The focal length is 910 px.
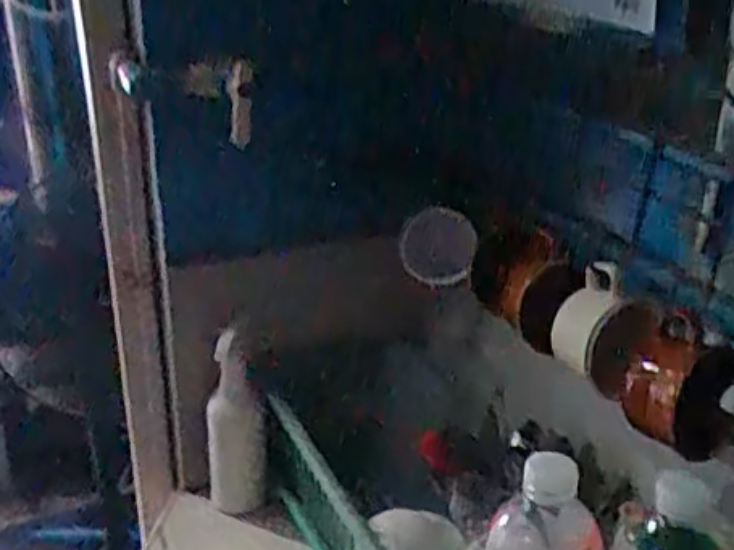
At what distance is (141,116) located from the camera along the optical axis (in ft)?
3.155

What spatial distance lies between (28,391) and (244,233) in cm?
107.9

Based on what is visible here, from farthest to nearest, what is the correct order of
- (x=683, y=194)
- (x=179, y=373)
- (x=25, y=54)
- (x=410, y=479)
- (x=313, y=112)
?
(x=25, y=54), (x=179, y=373), (x=410, y=479), (x=313, y=112), (x=683, y=194)

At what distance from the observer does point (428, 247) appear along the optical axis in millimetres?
853

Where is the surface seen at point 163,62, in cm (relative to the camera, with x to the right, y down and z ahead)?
(-20.7, -21.7, 92.6)

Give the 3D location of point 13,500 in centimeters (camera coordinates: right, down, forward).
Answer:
(-73.5, 47.0, 188.8)

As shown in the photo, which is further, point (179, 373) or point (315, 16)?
point (179, 373)

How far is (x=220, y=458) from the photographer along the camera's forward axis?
1064mm

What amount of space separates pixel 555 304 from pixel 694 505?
0.198 m

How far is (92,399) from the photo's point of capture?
178.5 centimetres

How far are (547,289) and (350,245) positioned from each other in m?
0.220

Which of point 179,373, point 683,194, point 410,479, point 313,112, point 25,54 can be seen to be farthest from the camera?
point 25,54

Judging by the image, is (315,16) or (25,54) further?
(25,54)

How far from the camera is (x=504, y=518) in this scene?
2.422ft

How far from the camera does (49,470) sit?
188.5cm

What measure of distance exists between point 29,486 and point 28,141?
2.338 feet

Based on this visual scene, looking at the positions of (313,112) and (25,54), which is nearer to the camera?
(313,112)

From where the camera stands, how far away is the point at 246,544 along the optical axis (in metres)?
1.077

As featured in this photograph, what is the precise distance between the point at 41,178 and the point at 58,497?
25.92 inches

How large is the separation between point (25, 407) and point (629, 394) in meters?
1.535

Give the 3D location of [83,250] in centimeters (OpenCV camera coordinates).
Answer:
(-57.9, -4.9, 184.9)

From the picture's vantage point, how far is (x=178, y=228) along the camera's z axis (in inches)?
39.56

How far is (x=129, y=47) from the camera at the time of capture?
0.944 meters
